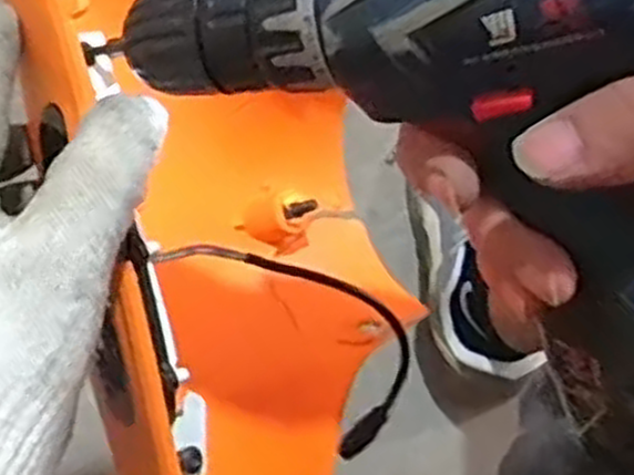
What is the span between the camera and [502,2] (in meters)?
0.23

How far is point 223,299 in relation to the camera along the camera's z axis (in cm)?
40.2

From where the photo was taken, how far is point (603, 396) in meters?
0.29

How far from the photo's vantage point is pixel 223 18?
0.826ft
